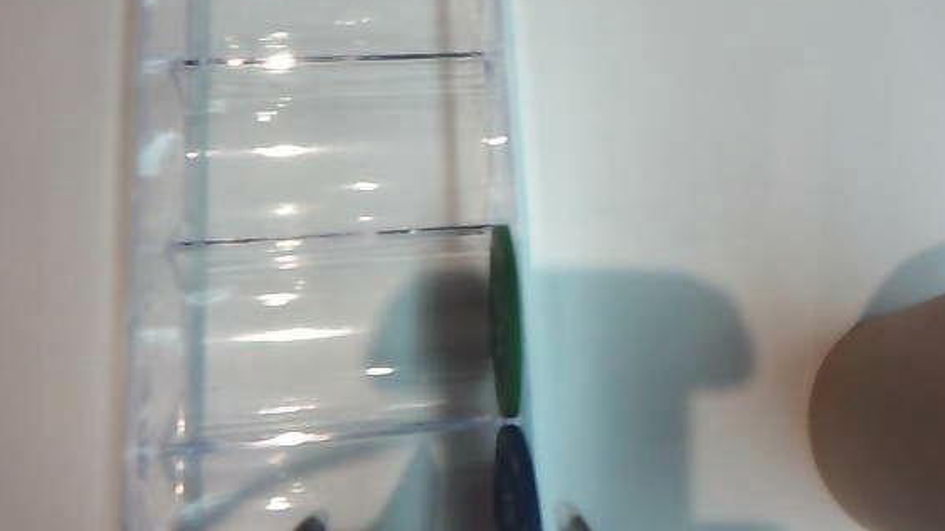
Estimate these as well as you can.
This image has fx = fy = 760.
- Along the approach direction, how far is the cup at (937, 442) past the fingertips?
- 1.0 inches
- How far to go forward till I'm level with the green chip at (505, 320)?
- 2.0 inches
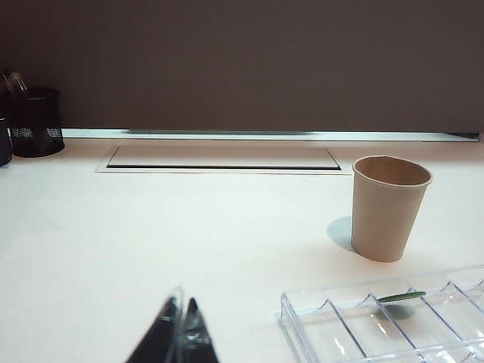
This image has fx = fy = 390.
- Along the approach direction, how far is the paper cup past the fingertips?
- 9.3 inches
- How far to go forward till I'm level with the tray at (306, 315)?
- 6.3 inches
